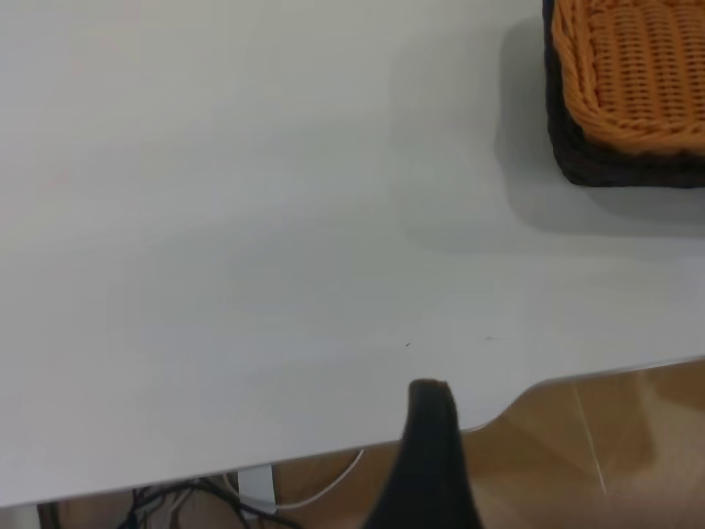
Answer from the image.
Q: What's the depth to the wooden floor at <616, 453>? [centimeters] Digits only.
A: 118.6
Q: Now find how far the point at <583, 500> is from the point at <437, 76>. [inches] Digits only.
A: 34.1
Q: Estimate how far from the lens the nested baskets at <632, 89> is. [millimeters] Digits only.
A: 509
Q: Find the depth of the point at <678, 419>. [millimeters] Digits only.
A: 1204
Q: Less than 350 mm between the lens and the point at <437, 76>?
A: No
